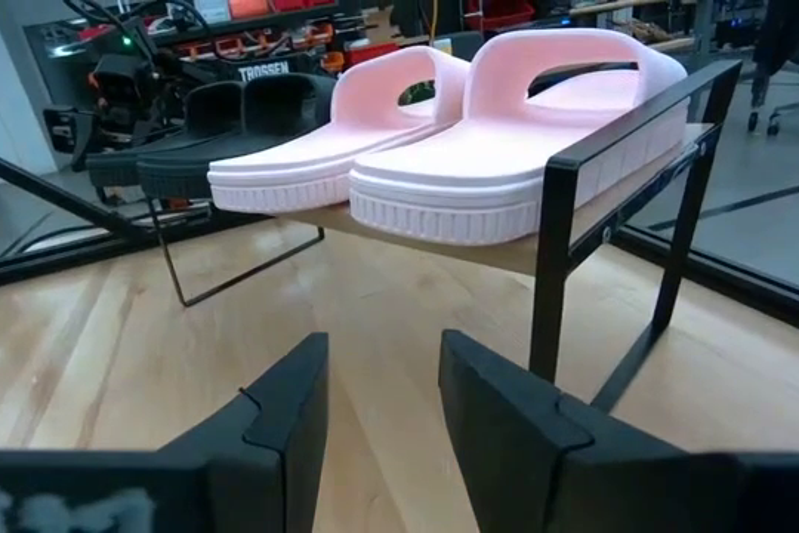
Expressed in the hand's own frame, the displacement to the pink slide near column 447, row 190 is 0.028 m right, 0.023 m up and 0.068 m forward.
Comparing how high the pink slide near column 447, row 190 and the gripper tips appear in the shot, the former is higher.
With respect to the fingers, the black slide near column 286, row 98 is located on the left.
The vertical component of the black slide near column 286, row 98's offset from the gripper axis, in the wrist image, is 0.049 m up.
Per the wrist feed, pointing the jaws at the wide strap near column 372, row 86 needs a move up.
